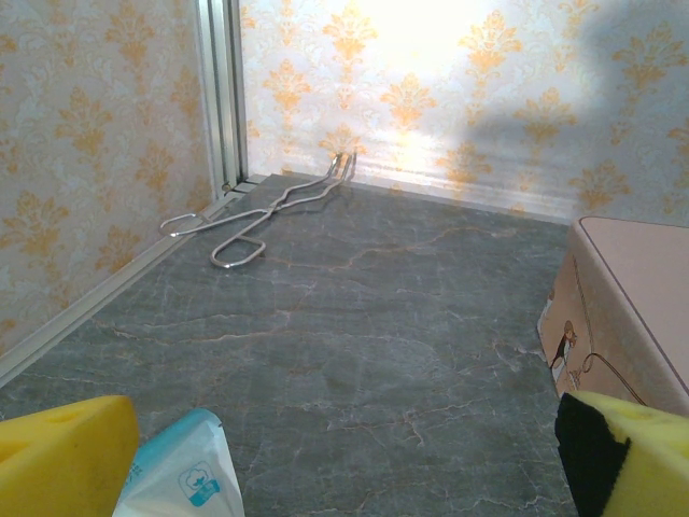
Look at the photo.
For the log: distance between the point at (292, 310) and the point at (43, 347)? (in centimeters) 15.7 cm
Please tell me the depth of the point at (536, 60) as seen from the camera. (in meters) 0.407 m
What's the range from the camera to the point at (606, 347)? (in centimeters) 19.9 cm
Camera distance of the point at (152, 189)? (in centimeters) 43.6 cm
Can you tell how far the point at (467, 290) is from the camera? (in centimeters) 33.5 cm
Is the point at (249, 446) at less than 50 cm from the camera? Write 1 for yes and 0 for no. 1
